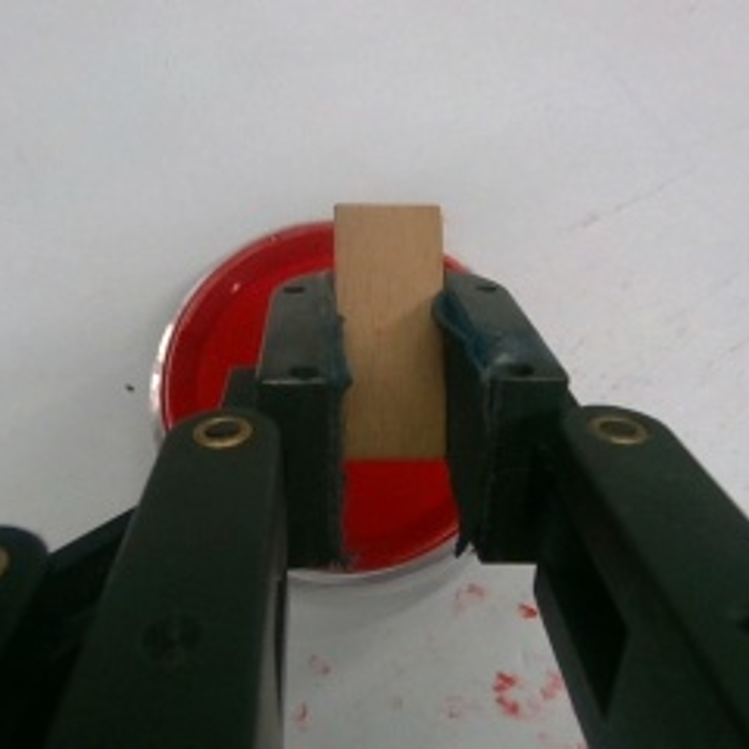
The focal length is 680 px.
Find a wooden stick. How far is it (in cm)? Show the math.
Position in the image: (388, 332)
Edge pixels: (387, 203), (392, 459)
Size in the image = sqrt((392 - 387)^2 + (459 - 203)^2) = 256 px
Physical size ≈ 3.8 cm
Distance = focal length * physical size / size in the image = 680 * 3.8 / 256 = 10.1 cm
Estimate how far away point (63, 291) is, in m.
0.157
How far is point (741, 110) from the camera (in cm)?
18.8
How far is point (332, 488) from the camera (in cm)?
8.5
